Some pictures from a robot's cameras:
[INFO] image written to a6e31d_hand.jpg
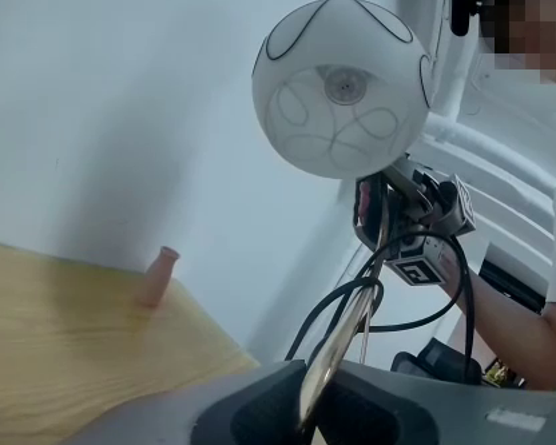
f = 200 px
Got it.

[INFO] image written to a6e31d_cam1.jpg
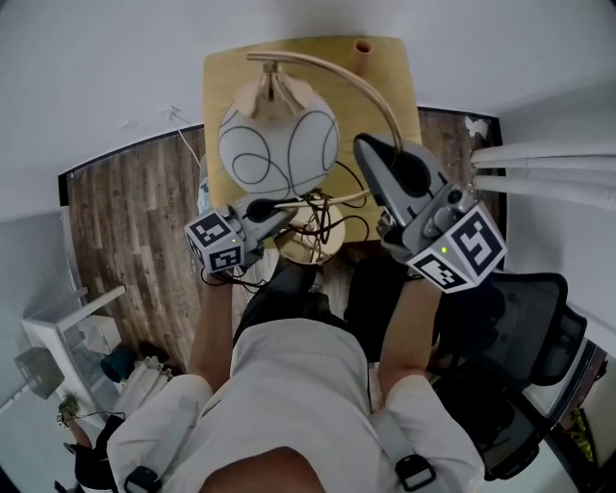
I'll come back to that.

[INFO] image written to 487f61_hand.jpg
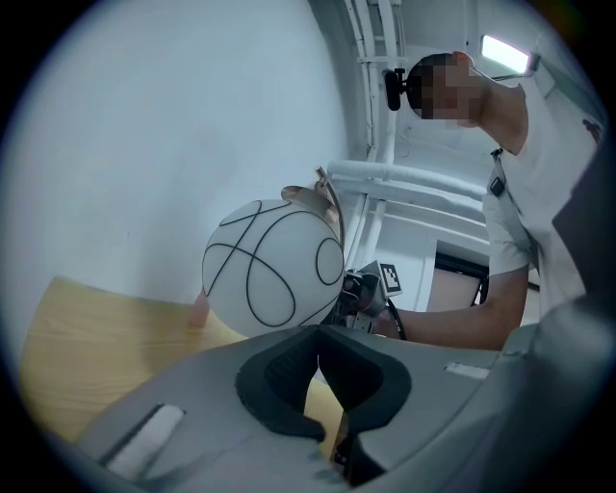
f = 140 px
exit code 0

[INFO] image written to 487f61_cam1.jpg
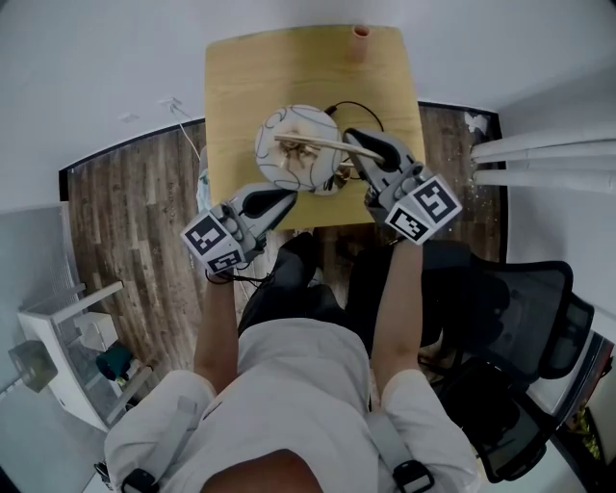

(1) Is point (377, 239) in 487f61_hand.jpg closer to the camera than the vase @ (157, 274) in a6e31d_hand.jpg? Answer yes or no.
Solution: no
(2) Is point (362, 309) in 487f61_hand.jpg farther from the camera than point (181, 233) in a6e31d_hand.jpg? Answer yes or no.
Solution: no
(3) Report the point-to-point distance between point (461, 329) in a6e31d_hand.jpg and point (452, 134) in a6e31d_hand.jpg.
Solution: approx. 119.6 centimetres
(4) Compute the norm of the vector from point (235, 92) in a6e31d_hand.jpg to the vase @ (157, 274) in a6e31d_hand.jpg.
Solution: approx. 47.6 centimetres
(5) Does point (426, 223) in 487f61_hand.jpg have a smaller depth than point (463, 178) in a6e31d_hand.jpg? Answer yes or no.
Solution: no
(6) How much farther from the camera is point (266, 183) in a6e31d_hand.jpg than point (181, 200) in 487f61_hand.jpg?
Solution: 41.6 centimetres
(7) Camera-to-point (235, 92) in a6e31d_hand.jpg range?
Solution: approx. 48.8 centimetres
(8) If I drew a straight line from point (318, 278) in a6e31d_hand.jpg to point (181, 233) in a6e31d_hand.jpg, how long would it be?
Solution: approx. 87.6 centimetres
